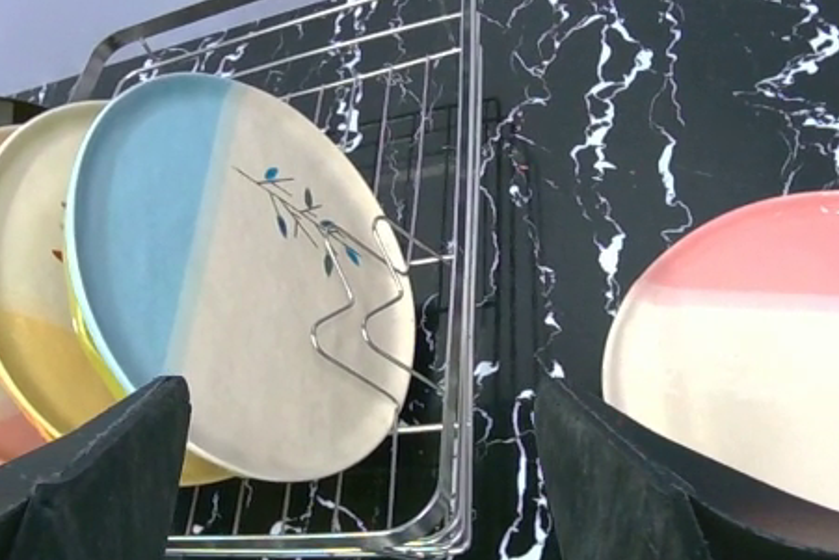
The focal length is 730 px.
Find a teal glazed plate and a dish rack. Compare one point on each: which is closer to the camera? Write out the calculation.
Teal glazed plate: at (222, 229), depth ≈ 34.5 cm
Dish rack: at (374, 60), depth ≈ 61.1 cm
Comparison: 34.5 < 61.1
Closer to the camera: teal glazed plate
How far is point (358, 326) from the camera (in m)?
0.390
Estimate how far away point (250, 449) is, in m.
0.314
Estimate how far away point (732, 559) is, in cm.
7.0
